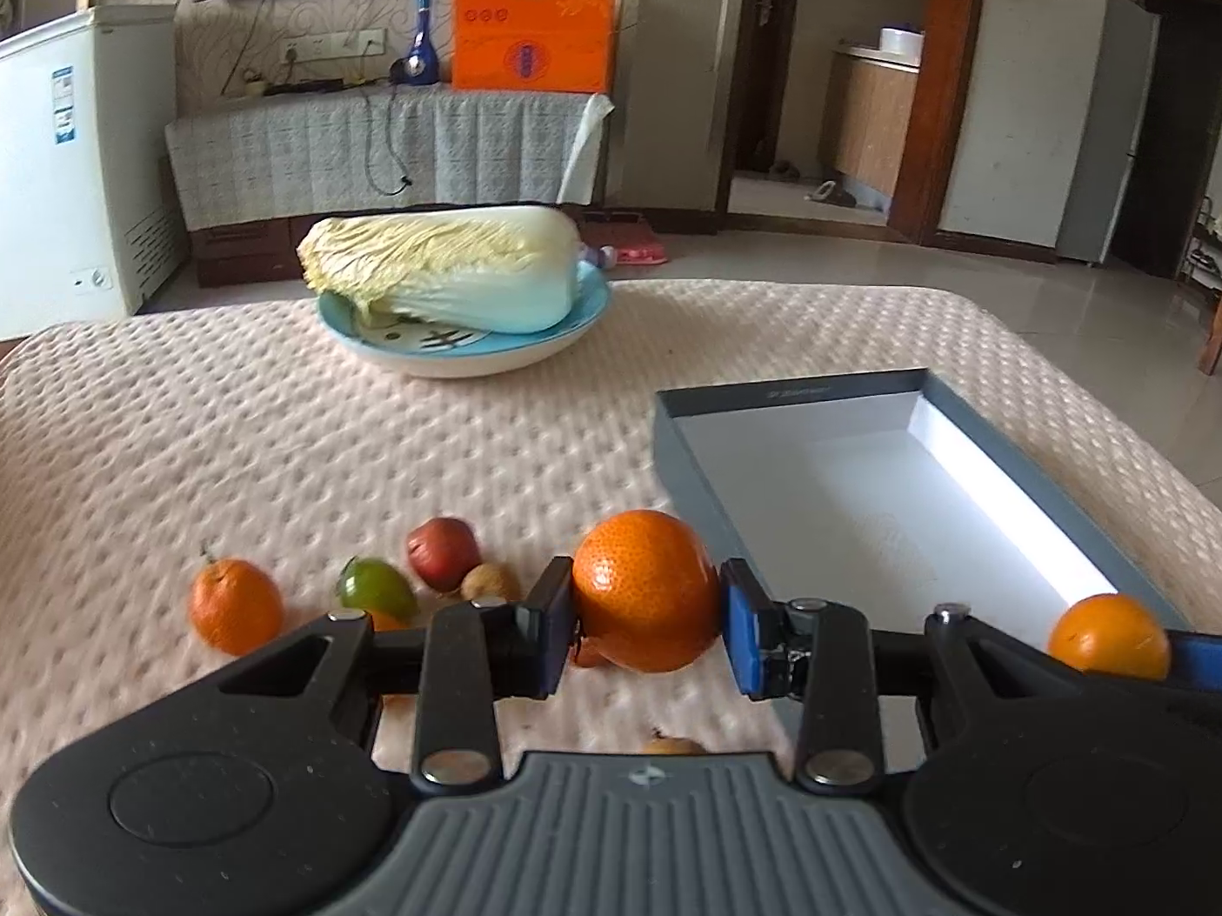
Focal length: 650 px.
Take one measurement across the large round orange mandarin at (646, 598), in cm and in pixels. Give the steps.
Physical size ≈ 3.7 cm
Edge pixels: (640, 509), (652, 673)
Apparent size = √((652 − 640)² + (673 − 509)²) = 164 px
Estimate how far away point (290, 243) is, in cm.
153.0
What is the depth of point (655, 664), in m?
0.13
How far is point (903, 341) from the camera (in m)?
0.50
